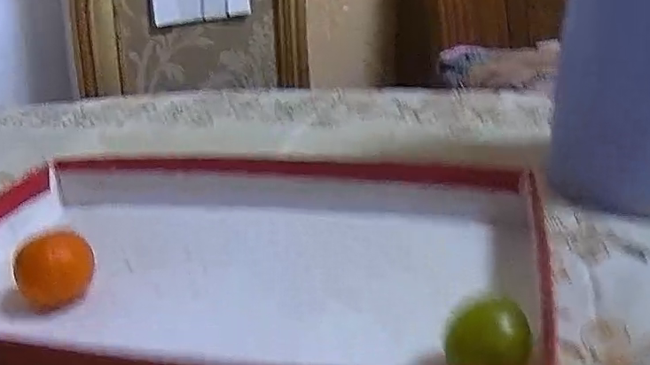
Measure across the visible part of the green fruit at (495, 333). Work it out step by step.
Actual span ≈ 3.2 cm
Endpoints: (446, 333), (531, 333)
Span in pixels = 531 − 446 = 85 px
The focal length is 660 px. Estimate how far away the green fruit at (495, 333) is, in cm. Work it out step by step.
Distance = focal length × actual span / span in pixels = 660 × 3.2 / 85 = 24.8 cm
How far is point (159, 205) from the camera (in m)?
0.407
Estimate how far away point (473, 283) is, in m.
0.323
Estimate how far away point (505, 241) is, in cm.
36.0
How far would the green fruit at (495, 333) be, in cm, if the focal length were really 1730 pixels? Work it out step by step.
Distance = focal length × actual span / span in pixels = 1730 × 3.2 / 85 = 65.1 cm
